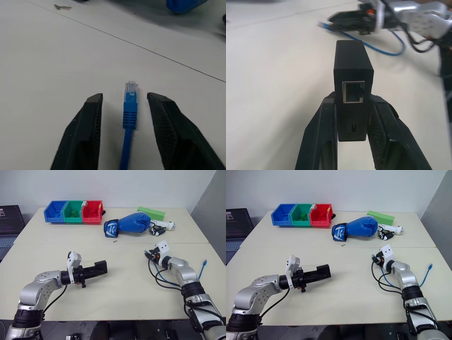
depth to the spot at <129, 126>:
101 mm
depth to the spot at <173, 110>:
71 mm
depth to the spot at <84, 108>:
75 mm
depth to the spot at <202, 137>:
66 mm
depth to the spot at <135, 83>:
132 mm
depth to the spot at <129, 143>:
95 mm
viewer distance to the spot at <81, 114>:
72 mm
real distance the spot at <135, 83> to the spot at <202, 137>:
74 mm
